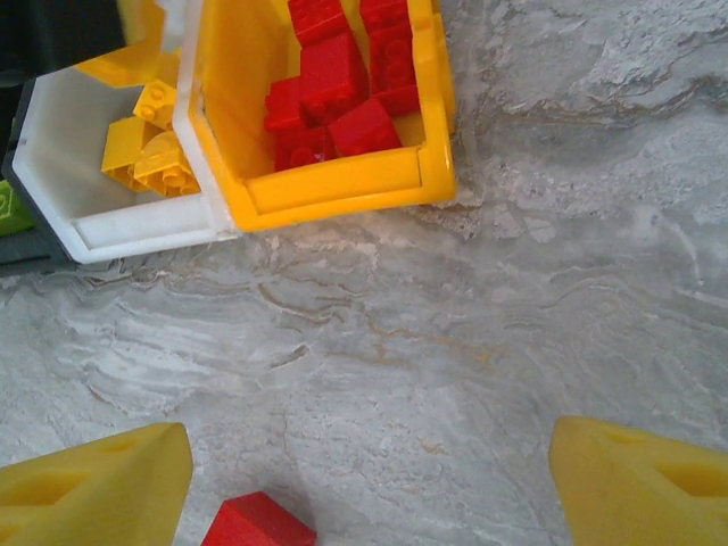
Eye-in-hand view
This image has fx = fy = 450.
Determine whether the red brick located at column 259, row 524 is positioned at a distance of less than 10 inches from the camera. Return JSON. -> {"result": true}
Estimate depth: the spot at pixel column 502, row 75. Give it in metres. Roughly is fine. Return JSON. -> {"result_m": 0.26}
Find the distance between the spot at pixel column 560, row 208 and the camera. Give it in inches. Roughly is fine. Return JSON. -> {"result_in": 9}
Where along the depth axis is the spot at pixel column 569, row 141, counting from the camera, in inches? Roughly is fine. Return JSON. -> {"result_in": 9}
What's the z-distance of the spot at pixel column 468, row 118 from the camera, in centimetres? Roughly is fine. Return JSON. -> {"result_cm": 26}
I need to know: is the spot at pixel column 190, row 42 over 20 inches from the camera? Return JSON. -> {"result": false}
